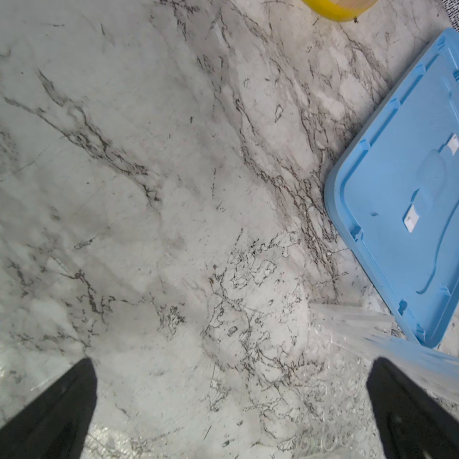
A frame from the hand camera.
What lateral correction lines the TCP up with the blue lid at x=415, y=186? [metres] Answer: 0.224 m right.
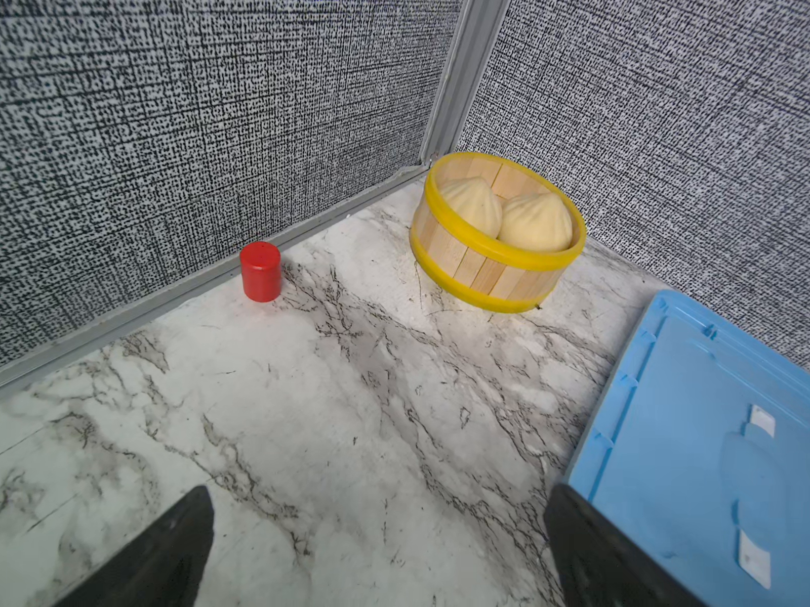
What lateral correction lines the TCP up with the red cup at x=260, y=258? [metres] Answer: 0.086 m left.
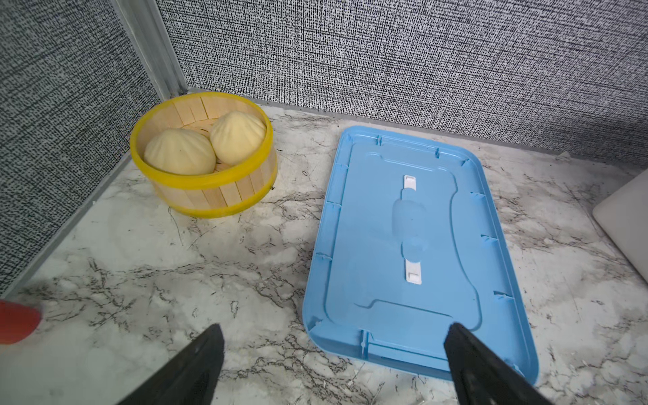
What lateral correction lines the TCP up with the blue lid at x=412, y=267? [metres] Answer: 0.099 m right.
